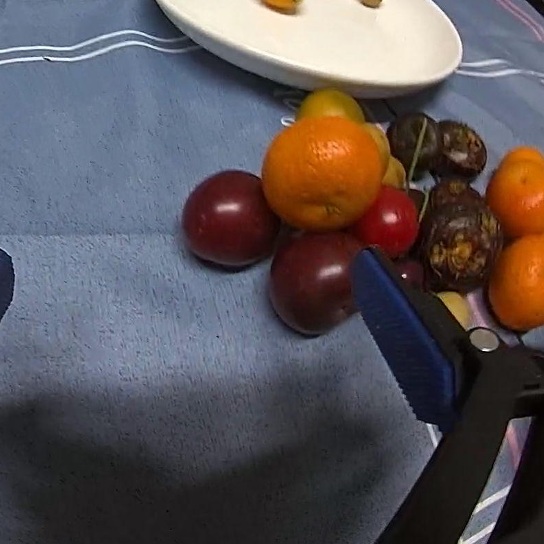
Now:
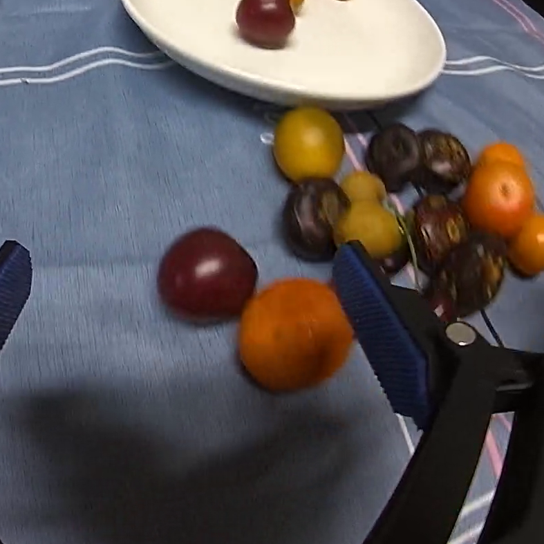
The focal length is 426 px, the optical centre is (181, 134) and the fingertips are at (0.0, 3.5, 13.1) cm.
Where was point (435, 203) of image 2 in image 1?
[455, 187]
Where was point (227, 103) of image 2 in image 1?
[249, 87]
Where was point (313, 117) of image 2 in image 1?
[334, 98]
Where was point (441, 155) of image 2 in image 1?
[458, 145]
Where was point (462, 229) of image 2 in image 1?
[480, 212]
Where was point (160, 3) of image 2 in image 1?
out of view
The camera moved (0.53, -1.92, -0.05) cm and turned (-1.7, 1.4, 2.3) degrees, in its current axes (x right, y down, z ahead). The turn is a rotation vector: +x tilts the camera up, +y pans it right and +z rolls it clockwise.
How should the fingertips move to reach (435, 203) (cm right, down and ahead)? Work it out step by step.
In image 1: (455, 187)
Lens distortion: too large to triangulate
Estimated depth ~ 18.4 cm
Right of the camera ~ 12.8 cm
Down from the camera ~ 3.5 cm
From the fingertips = (right, down, depth) - fingertips = (12.8, 3.5, 18.4) - (0.0, 3.5, 13.1) = (12.8, 0.0, 5.3) cm
If I closed now, would that point be between the fingertips? no
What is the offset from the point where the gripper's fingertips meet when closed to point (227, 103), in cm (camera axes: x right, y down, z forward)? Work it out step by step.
In image 1: (249, 87)
Lens distortion: small
Corrected for the turn = (249, 87) rotated by (1.7, -1.4, -2.3) degrees = (236, 72)
Disparity in y = 72 - 103 = -31 px
Pixels from centre = 72 - 134 = -62 px
Depth = (focal length * move down - pixels from centre * move ahead) / disparity = (426 * (-1.92) - (-62) * (-0.05)) / (-31) = (-817.92 - 3.1) / (-31) = -821.02 / (-31) = 26.5 cm
Right of the camera = (x - centre x) * depth / focal length = (227 - 181) * 26.5 / 426 = 2.9 cm
Down from the camera = (y - centre y) * depth / focal length = (103 - 134) * 26.5 / 426 = -1.9 cm
From the fingertips = (right, down, depth) - fingertips = (2.9, -1.9, 26.5) - (0.0, 3.5, 13.1) = (2.9, -5.4, 13.4) cm
If I closed now, would that point be between the fingertips? no
